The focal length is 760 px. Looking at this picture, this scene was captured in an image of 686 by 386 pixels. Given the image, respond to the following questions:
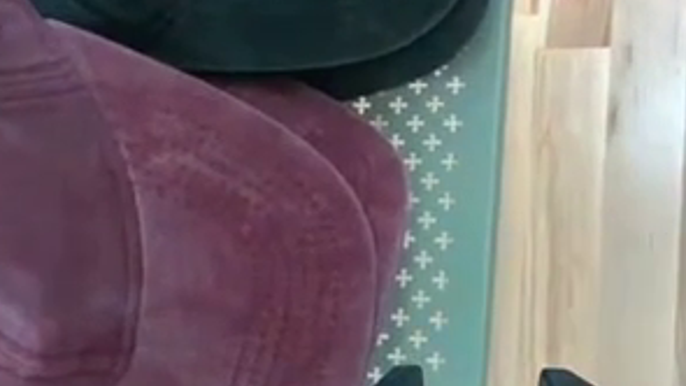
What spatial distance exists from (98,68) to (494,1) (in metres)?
0.16

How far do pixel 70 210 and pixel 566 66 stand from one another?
1.056ft

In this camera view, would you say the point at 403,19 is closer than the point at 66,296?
No

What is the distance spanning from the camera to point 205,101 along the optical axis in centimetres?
25.2

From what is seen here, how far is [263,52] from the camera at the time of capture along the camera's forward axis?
279 millimetres

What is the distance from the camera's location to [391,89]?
1.048 feet

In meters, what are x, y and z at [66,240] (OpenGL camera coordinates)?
(-0.079, -0.014, -0.223)

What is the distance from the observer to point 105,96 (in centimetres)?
24.2

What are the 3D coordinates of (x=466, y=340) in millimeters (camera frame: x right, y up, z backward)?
(48, -57, -287)

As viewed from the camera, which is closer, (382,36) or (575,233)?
(382,36)

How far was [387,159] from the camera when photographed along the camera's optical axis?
0.28m

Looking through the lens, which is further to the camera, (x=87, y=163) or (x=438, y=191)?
(x=438, y=191)

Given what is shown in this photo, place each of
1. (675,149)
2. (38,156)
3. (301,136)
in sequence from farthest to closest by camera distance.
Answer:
(675,149)
(301,136)
(38,156)

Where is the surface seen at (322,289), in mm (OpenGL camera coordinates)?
(-6, -31, -243)

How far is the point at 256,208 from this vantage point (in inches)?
9.56

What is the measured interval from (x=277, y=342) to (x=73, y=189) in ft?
0.25

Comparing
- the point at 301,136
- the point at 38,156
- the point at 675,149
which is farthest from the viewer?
the point at 675,149

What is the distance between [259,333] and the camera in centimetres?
24.2

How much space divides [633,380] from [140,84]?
11.95 inches

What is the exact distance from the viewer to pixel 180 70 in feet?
0.92

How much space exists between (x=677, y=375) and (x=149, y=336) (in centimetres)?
29.4

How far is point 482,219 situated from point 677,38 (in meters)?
0.22

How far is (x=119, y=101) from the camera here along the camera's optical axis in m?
0.24
